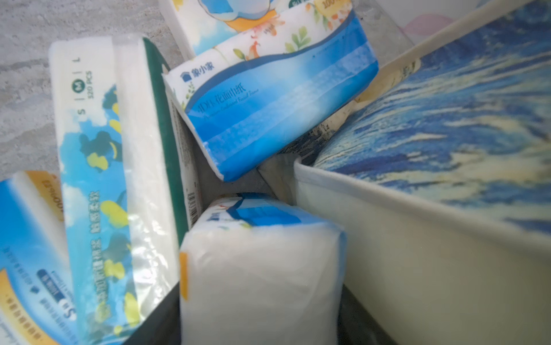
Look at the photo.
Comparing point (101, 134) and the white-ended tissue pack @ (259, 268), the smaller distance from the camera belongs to the white-ended tissue pack @ (259, 268).
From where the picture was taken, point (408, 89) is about 116 millimetres away.
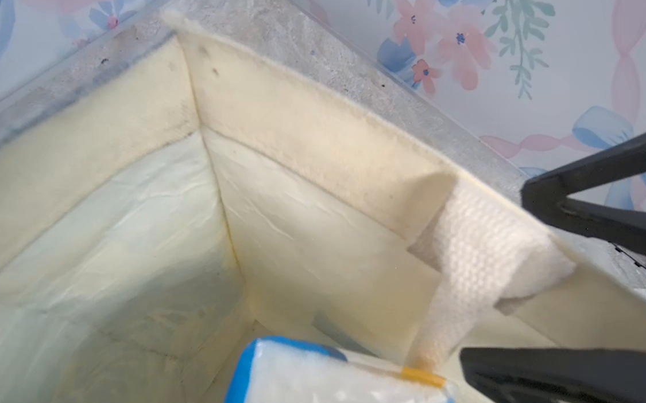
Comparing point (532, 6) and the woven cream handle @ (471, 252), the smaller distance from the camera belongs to the woven cream handle @ (471, 252).
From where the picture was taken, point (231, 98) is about 131 millimetres away.
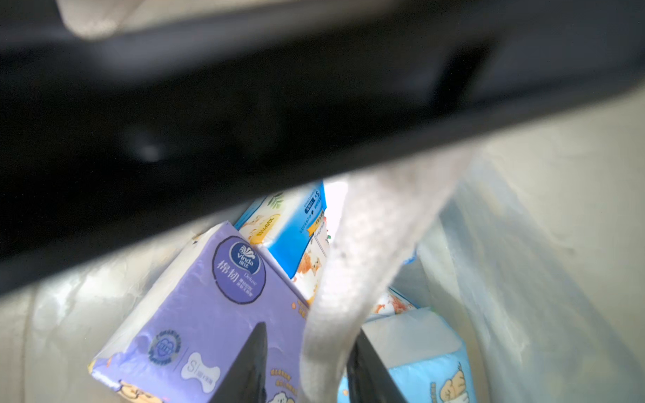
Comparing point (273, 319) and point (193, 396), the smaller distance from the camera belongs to point (193, 396).
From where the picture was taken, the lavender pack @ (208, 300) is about 136 millimetres away.
